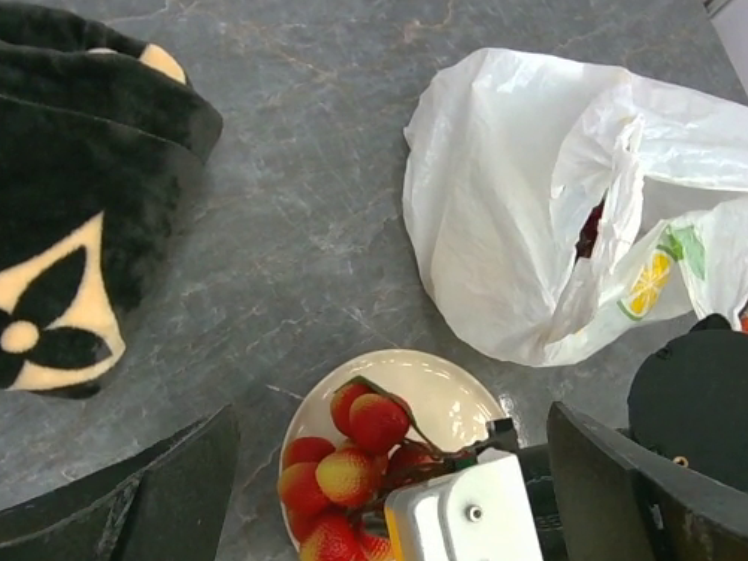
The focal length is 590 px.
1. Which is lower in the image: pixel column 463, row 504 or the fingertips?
pixel column 463, row 504
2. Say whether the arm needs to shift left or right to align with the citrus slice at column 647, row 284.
right
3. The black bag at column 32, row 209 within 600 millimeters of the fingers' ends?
yes
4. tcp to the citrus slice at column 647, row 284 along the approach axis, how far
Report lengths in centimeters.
26.3 centimeters
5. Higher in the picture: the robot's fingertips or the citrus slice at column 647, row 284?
the citrus slice at column 647, row 284
